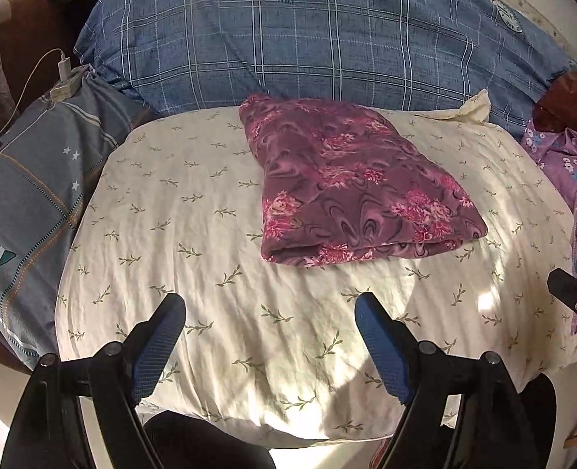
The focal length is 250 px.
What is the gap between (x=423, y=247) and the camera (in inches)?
8.88

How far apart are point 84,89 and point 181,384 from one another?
1.985ft

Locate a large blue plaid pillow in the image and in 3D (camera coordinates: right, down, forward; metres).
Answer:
[324,48], at (0.075, -0.357, 0.391)

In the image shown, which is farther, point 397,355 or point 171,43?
point 171,43

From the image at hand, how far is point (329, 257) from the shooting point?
0.676 feet

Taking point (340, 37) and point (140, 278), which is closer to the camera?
point (140, 278)

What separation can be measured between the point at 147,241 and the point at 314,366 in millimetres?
199

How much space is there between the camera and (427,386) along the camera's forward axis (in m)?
0.057

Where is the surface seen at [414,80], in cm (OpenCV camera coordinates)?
(26.8, -31.5, 40.9)

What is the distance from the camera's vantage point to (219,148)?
341 millimetres

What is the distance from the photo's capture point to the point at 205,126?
1.254 ft

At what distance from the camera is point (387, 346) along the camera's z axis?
0.082 meters

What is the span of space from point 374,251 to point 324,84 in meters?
0.374

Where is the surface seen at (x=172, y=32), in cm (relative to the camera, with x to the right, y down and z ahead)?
(-22.7, -41.0, 35.2)

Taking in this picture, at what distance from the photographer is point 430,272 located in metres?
0.223

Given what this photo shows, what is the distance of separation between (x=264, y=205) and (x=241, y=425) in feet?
0.618

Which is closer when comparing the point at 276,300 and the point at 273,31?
the point at 276,300

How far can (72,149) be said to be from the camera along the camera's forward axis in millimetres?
303
